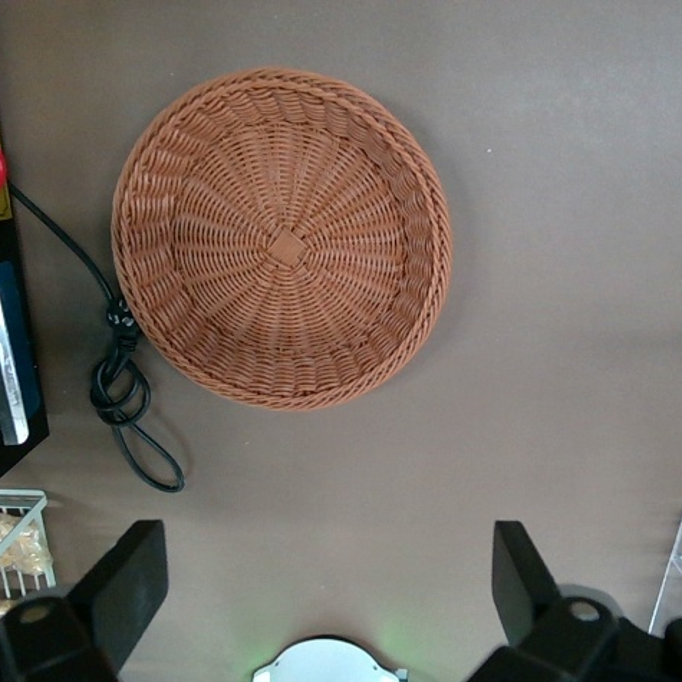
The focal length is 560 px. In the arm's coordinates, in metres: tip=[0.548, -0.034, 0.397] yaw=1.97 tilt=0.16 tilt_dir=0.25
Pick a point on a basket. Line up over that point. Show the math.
Basket: at (283, 239)
Spot straight below the gripper: (369, 277)
Error right in the image ≈ -0.078 m
Error up in the image ≈ 0.037 m
Image right, in the arm's axes = (cos(yaw), sin(yaw)) = (cos(1.97), sin(1.97)) = (-0.389, 0.921)
Image up, in the arm's axes = (-sin(yaw), cos(yaw)) = (-0.921, -0.389)
Move = error right × image right + error up × image up = -0.078 × (-0.389, 0.921) + 0.037 × (-0.921, -0.389) = (-0.004, -0.086) m
Target = tip + move = (0.548, -0.034) + (-0.004, -0.086) = (0.544, -0.120) m
Distance to move = √((-0.004)² + (-0.086)²) = 0.086 m
Lined up before moving (within 0.02 m)? 0.086 ≥ 0.02, so no
